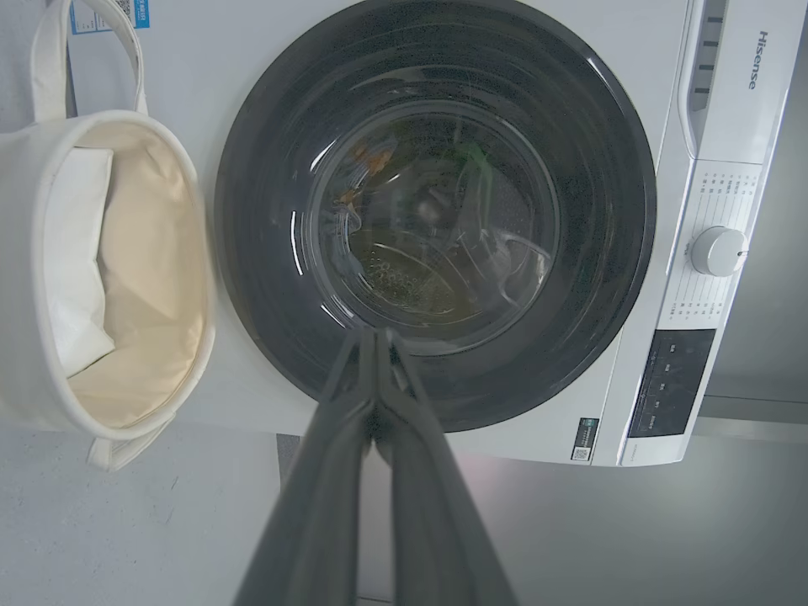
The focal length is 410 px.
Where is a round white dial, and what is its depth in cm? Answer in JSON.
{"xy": [718, 252], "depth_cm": 45.4}
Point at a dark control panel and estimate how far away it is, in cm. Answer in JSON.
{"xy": [669, 383], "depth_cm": 52.2}
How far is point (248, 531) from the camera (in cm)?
122.8
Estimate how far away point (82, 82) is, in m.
0.48
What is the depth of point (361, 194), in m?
0.52
